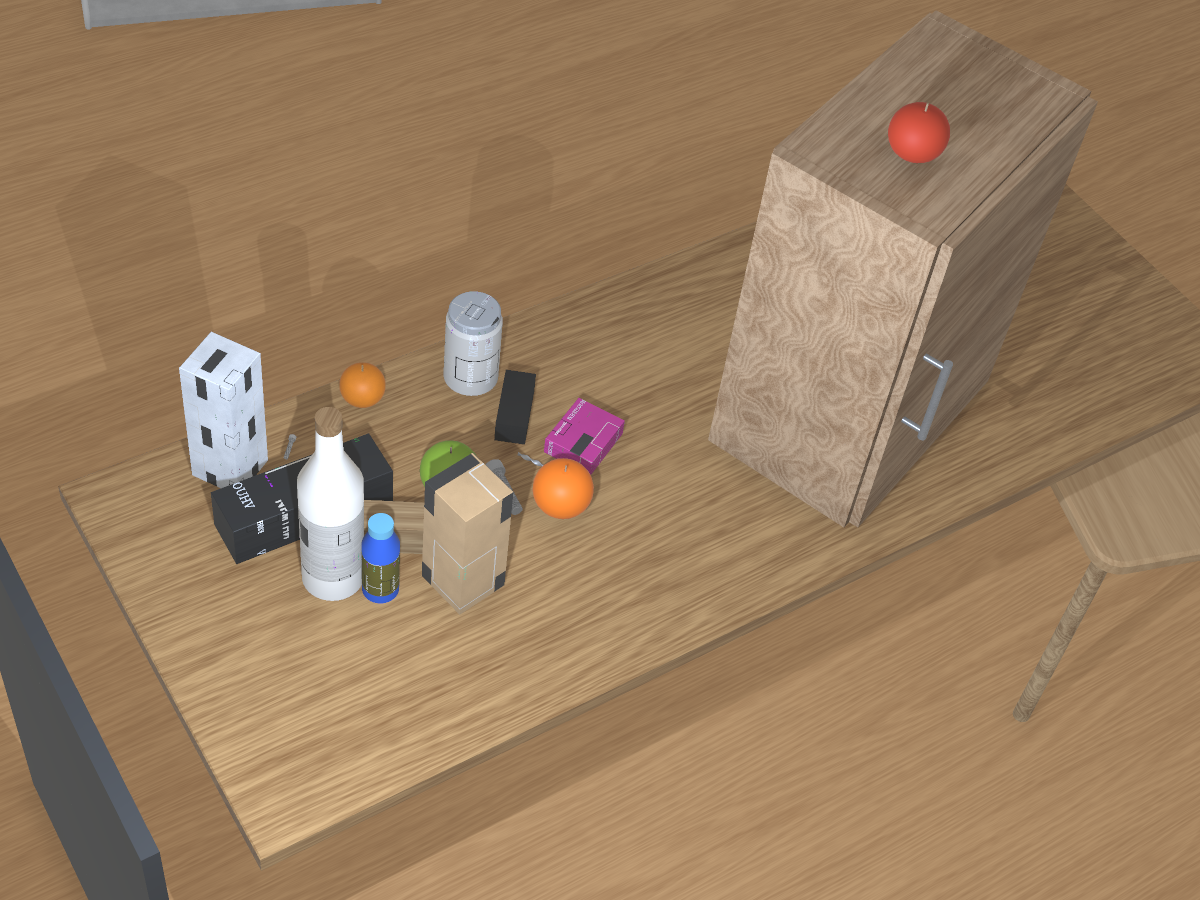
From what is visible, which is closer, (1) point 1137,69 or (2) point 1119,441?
(2) point 1119,441

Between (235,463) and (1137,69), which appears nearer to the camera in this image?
(235,463)

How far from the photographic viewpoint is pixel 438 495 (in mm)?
2092

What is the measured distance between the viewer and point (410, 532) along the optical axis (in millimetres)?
2232

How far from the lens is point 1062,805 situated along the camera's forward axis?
114.10 inches

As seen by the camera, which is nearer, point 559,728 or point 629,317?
point 629,317

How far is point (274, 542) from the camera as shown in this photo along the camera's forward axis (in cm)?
223.9

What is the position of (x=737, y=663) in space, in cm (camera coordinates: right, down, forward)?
(22.7, 35.3, 300.9)

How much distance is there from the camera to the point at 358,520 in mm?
2119

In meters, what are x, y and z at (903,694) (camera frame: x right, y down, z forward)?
(0.501, 0.403, 3.002)

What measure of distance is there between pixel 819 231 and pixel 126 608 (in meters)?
0.932

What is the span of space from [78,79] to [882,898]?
231.5cm

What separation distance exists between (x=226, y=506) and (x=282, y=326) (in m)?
1.227

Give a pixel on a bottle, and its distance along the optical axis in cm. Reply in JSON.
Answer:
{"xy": [380, 560], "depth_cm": 214.7}

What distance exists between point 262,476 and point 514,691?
41.1cm

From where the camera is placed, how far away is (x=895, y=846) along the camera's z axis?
9.263ft

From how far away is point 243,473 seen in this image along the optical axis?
2280 mm

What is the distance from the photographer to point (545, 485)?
227.8cm
